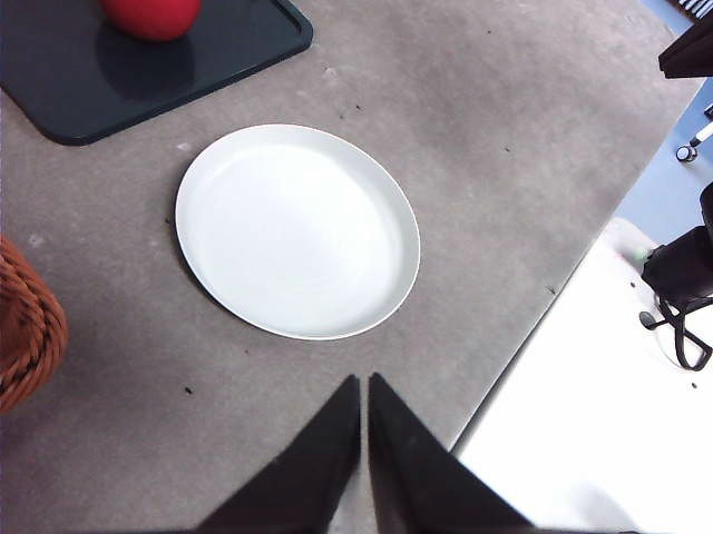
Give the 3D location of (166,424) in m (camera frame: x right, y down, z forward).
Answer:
(-0.118, 0.094, 0.303)

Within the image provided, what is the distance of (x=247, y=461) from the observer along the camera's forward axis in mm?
310

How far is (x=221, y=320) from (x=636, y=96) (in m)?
0.63

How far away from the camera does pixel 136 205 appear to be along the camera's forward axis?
360 mm

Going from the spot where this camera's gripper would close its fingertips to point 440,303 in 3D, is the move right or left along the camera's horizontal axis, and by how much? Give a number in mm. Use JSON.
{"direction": "right", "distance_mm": 61}

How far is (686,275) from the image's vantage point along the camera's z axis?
470mm

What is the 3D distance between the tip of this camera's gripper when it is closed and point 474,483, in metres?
0.05

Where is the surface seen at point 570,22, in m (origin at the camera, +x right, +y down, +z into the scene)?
(0.289, -0.344, 0.713)

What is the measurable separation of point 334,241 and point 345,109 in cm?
15.0

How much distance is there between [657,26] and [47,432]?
96.6 centimetres

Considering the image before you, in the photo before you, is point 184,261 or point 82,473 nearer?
point 82,473

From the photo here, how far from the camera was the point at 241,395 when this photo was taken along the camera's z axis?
0.33 metres

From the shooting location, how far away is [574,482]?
0.38m

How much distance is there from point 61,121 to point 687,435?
0.56m

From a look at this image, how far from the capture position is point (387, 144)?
18.79 inches

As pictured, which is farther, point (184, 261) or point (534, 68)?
point (534, 68)

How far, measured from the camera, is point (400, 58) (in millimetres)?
543

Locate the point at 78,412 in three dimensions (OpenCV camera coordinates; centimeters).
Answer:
(-16.3, 8.3, 29.0)

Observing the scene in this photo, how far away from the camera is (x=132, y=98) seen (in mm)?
393

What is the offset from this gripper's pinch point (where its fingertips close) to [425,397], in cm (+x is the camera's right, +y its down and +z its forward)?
(4.3, 6.6, 24.8)

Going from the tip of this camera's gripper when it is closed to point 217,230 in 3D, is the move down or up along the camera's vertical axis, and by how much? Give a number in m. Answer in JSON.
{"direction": "up", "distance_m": 0.056}

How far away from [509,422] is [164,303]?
0.26 meters

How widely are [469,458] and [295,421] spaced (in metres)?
0.13

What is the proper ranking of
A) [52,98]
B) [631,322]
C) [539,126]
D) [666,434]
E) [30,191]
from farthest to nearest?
[539,126], [631,322], [666,434], [52,98], [30,191]

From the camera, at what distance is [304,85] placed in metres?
0.47

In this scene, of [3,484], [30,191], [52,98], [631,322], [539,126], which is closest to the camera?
[3,484]

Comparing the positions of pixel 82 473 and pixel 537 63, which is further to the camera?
pixel 537 63
